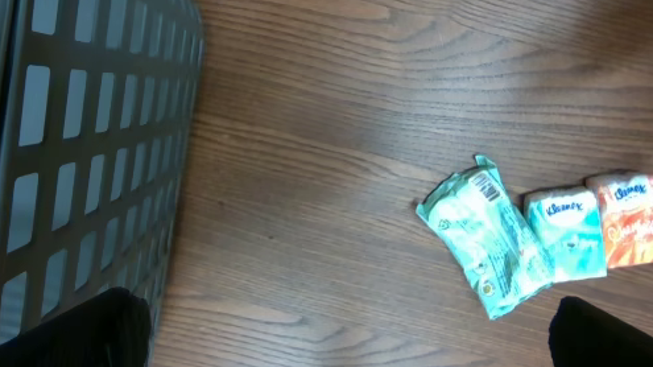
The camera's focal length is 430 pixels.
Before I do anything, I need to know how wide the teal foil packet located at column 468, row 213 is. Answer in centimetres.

6.4 cm

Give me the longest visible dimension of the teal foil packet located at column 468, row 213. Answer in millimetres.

116 mm

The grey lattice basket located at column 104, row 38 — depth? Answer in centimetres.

17.1 cm

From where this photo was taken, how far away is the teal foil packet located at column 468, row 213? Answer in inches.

14.1 in

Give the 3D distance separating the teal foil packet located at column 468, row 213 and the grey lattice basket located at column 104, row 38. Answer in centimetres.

28.8 cm

